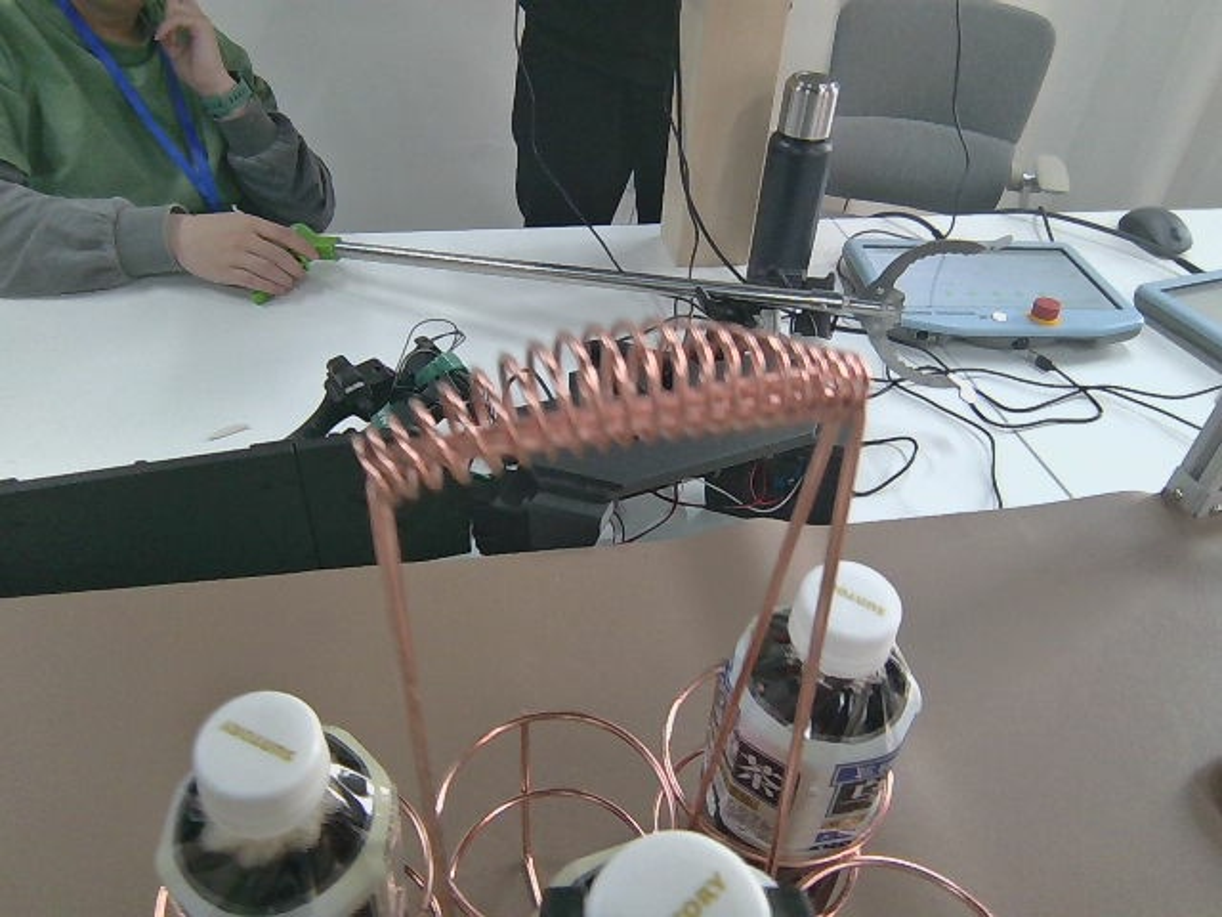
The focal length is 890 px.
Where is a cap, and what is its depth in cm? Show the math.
Location: (260, 749)
Opposite edges: (244, 694), (279, 833)
Apparent size = sqrt((279 - 244)^2 + (833 - 694)^2) = 143 px
True size: about 3.6 cm
Depth = focal length * true size / apparent size = 890 * 3.6 / 143 = 22.4 cm
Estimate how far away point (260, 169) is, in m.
1.25
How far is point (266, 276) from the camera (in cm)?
96.7
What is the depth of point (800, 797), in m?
0.30
